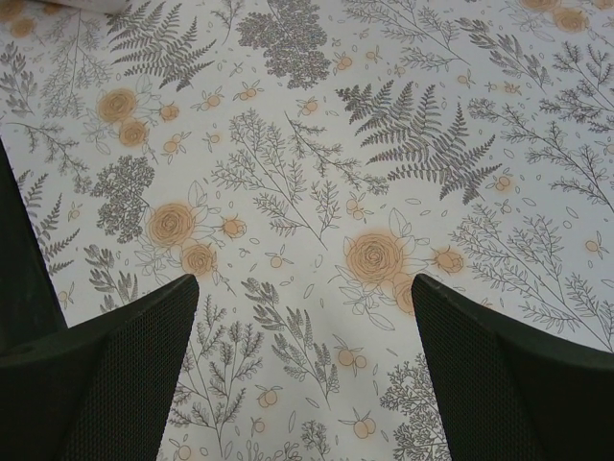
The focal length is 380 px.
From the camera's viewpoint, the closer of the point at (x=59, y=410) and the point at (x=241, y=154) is the point at (x=59, y=410).
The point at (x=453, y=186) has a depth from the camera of 306 millimetres.
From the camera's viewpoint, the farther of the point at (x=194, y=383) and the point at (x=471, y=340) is the point at (x=194, y=383).
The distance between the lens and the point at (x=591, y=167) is 301 millimetres.
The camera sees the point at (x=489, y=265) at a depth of 282 millimetres.
